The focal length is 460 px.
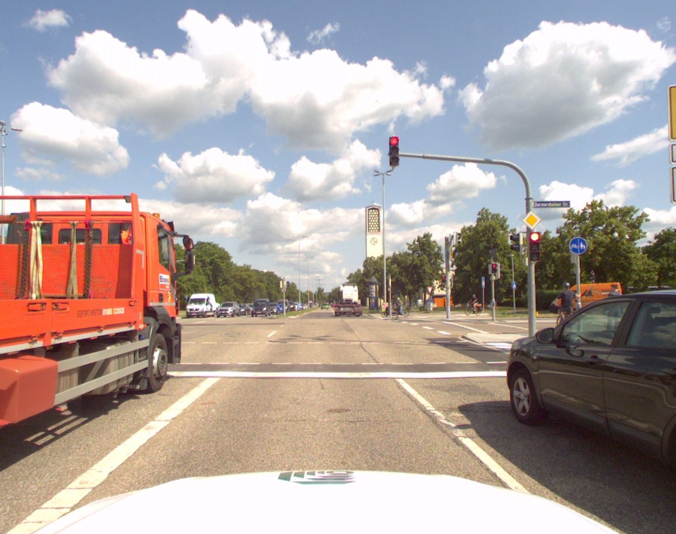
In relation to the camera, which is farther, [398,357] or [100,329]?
[398,357]

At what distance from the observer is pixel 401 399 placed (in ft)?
22.4

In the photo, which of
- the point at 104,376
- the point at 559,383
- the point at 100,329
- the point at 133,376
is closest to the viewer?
the point at 559,383

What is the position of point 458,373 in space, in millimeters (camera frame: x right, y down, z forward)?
(2282, 2049, 8961)

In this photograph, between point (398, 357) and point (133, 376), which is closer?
point (133, 376)

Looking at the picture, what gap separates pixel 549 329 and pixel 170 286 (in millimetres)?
6061

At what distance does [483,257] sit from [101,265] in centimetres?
5725

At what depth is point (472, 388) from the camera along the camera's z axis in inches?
298

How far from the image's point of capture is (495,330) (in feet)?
62.2

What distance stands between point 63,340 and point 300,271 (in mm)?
58354

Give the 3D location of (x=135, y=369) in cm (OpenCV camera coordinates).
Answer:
(-275, 136, 598)

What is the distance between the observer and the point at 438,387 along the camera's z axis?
754cm

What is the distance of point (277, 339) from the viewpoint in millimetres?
16018

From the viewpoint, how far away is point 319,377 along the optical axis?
843cm

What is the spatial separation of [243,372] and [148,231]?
10.9ft

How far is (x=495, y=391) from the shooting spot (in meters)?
7.36

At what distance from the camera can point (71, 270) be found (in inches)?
253

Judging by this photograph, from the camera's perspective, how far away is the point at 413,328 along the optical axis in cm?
2058

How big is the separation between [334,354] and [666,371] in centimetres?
918

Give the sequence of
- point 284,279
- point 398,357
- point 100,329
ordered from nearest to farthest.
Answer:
1. point 100,329
2. point 398,357
3. point 284,279

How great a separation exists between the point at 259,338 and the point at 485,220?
51973 mm

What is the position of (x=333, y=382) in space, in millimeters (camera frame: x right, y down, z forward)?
(-115, 2017, 8045)

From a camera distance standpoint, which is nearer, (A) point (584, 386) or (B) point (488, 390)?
(A) point (584, 386)
